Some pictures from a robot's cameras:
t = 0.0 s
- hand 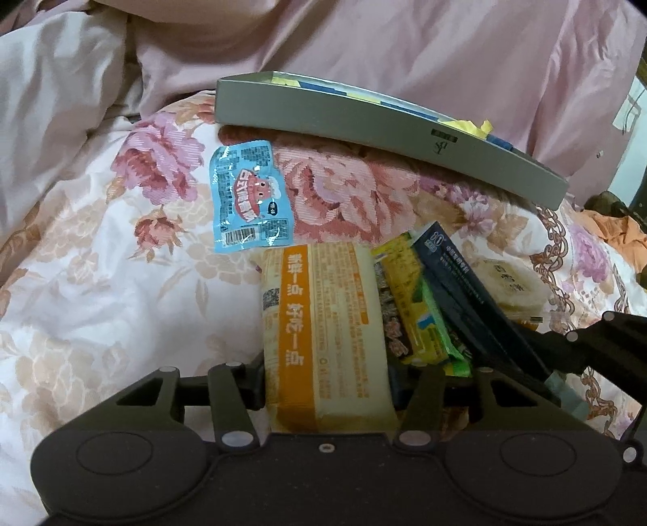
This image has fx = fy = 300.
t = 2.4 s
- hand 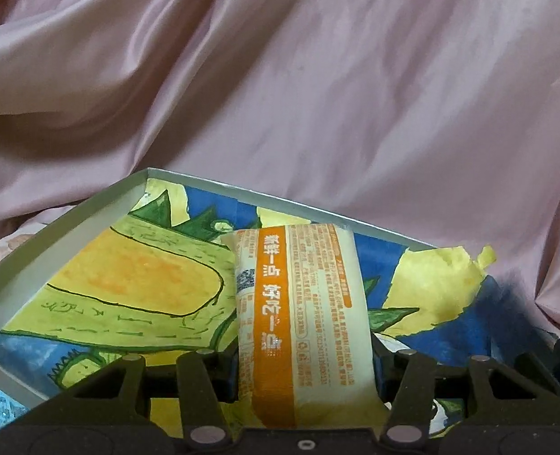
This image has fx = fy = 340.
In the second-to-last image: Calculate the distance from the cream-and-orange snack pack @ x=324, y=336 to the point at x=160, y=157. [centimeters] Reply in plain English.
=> Around 23.3 cm.
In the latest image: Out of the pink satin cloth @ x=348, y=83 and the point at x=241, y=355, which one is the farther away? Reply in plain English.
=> the pink satin cloth @ x=348, y=83
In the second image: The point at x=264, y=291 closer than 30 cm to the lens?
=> yes
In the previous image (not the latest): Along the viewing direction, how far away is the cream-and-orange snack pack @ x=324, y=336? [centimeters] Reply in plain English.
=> Its depth is about 12.1 cm.
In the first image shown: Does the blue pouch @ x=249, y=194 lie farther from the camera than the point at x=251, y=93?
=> yes
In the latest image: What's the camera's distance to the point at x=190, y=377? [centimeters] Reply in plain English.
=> It's roughly 8.0 cm from the lens.
